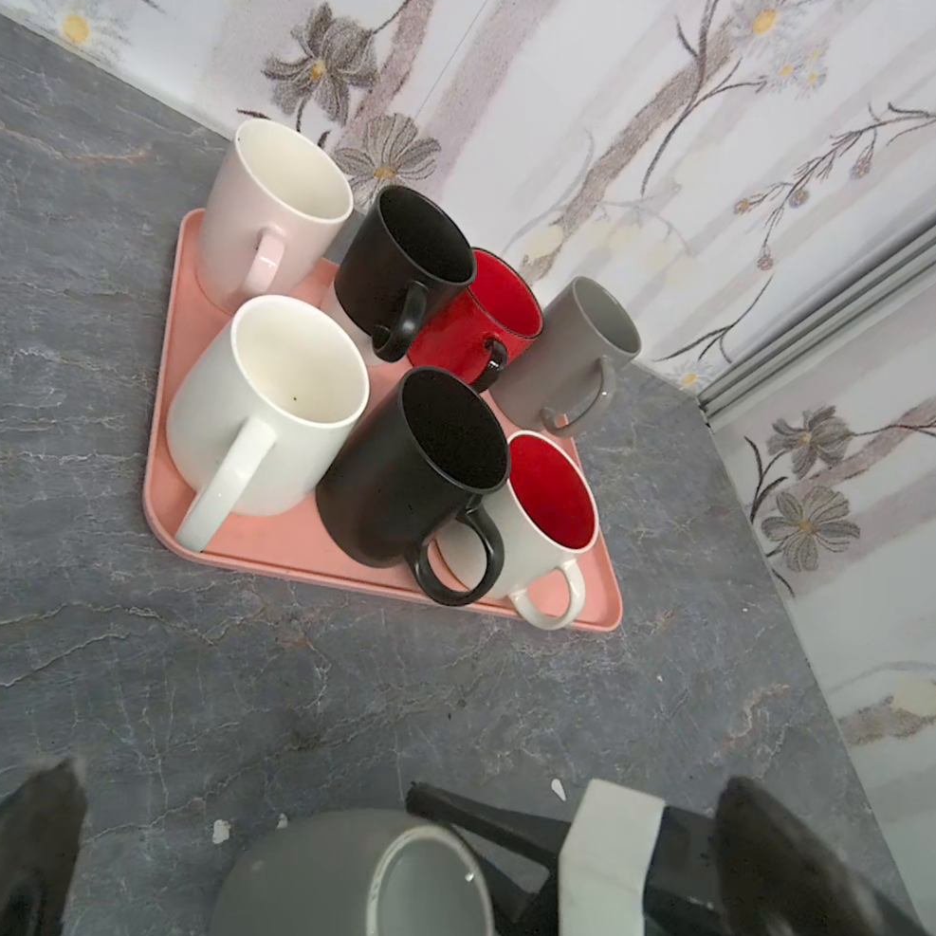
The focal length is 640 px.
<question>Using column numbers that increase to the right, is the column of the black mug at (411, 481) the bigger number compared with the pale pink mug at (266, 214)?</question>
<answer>Yes</answer>
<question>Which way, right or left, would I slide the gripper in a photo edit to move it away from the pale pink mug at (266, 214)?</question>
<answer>Right</answer>
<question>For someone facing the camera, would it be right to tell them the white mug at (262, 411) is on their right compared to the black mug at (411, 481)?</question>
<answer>Yes</answer>
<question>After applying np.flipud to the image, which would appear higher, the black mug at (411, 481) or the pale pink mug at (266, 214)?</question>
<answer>The black mug</answer>
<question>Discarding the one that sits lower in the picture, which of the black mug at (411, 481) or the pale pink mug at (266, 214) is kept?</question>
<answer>The pale pink mug</answer>
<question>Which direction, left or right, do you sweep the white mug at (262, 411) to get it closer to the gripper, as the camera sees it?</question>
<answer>Right</answer>
